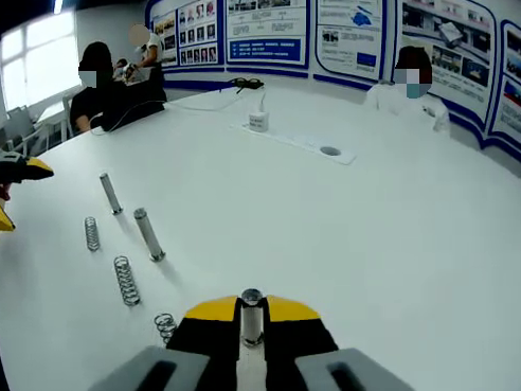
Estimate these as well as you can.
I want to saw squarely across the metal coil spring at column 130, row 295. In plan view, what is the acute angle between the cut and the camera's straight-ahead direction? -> 53°
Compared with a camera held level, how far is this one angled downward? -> 36°
